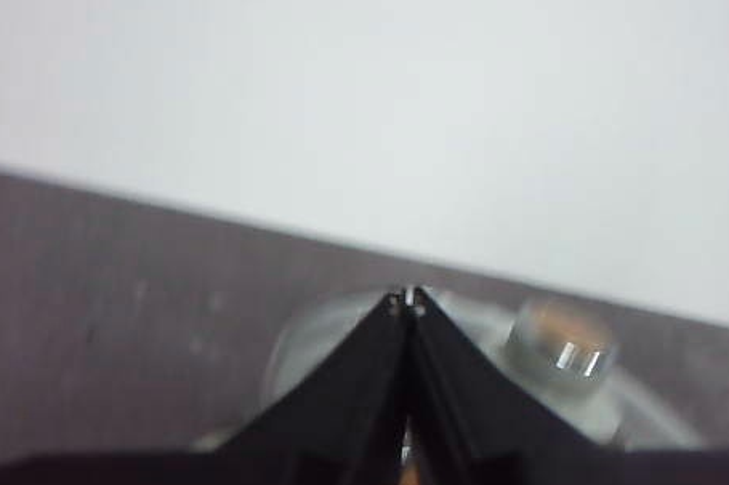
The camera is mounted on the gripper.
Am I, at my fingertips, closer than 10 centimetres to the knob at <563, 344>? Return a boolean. False
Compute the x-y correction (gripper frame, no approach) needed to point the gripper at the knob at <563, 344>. 6.2 centimetres to the right / 10.1 centimetres down
